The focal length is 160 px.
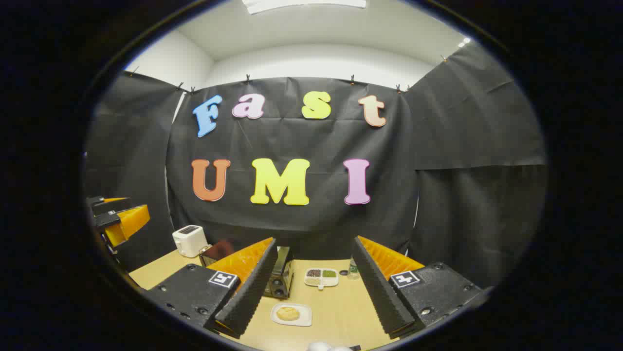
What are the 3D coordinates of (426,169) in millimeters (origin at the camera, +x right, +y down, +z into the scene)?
(721, -63, 792)

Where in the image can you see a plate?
(291, 314)

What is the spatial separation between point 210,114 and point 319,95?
0.80 m

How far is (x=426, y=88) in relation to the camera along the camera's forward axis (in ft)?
2.19

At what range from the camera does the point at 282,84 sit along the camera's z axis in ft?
3.08

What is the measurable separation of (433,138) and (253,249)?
1.05 metres

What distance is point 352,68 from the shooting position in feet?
3.31

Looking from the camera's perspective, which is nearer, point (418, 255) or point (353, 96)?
point (418, 255)

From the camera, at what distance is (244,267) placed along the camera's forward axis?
87 millimetres

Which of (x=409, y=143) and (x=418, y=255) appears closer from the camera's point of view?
(x=418, y=255)

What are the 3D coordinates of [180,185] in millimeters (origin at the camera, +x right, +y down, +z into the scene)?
(-865, 47, 735)

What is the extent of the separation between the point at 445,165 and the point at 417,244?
2.003 ft

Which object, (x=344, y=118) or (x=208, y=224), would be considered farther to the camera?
(x=344, y=118)

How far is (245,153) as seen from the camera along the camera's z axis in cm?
90.4

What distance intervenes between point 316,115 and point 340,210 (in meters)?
0.70

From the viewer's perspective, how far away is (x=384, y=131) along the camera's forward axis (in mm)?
932

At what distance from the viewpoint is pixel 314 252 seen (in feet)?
2.92

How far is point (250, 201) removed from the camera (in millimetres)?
890
